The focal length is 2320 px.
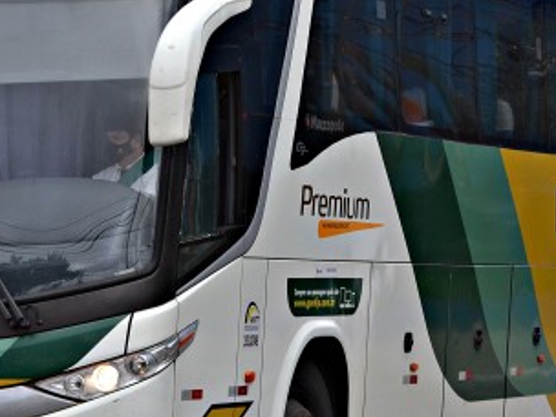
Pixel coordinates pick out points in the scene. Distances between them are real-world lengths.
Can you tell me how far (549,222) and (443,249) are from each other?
2.22 meters

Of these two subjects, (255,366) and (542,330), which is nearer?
(255,366)

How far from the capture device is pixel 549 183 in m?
17.4

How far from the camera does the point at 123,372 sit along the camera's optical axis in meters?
11.4

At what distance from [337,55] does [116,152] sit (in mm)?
2467

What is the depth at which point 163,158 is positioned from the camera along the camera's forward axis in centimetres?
1169

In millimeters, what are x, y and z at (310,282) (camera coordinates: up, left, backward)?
(-425, -183, -13326)

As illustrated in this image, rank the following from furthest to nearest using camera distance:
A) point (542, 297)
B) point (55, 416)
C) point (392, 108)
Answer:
1. point (542, 297)
2. point (392, 108)
3. point (55, 416)

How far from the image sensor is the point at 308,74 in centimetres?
1333

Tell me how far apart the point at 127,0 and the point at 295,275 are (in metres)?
2.06

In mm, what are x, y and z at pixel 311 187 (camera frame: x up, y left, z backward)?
(121, -194, -13335)

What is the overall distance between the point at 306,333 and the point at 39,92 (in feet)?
7.78

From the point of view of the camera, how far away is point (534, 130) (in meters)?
17.2

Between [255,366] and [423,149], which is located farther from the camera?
[423,149]

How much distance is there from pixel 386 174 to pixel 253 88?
201cm

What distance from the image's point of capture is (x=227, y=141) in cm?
1233

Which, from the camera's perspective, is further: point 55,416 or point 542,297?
point 542,297

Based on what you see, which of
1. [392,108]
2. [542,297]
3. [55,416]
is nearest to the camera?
[55,416]

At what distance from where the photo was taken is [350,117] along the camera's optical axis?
13883 mm

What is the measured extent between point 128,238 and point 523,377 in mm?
5960

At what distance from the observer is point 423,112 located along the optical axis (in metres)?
15.1

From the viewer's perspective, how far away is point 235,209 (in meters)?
12.4

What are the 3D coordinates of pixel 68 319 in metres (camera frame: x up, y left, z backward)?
(-0.54, 1.03, -11.39)
